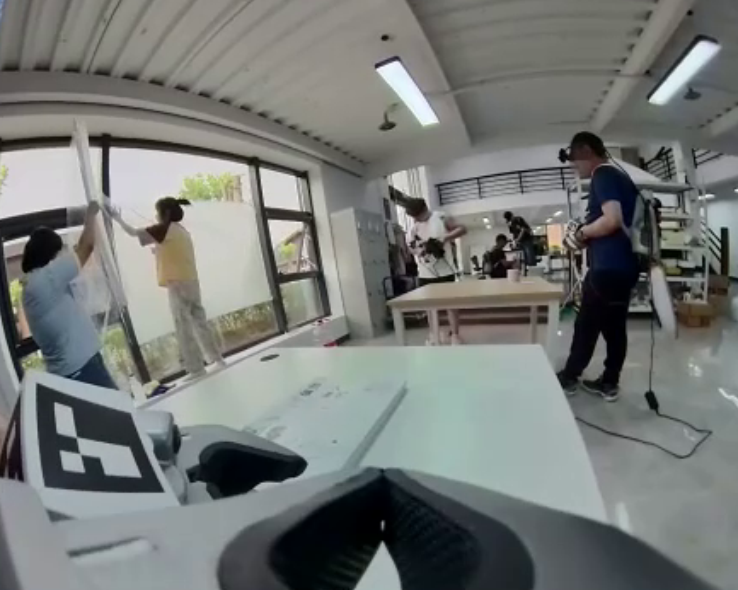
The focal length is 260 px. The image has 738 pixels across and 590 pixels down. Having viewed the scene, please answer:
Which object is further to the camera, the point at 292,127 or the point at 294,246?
the point at 294,246

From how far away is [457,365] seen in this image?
0.46 m

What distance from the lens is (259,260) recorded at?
3059 mm

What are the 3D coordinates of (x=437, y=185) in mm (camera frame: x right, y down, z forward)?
(1585, -2668, 5976)

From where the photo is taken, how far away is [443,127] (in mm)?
3444

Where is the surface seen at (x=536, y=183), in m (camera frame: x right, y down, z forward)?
(3.564, -2.578, 4.941)

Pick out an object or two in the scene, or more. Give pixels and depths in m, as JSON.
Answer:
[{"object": "book", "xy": [326, 410], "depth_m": 0.359}]

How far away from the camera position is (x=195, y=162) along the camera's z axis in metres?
2.38

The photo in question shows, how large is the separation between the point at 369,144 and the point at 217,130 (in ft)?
7.53

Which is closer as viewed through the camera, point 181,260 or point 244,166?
point 181,260

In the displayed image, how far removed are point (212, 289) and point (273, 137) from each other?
1.86m

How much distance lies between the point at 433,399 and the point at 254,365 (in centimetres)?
52.4

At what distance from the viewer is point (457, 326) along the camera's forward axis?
276.5cm

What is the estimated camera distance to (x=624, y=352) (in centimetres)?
119.4

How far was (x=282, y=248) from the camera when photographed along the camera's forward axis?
3.42 metres

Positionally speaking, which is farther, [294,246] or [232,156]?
[294,246]

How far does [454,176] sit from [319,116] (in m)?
3.87

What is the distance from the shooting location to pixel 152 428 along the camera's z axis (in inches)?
4.27
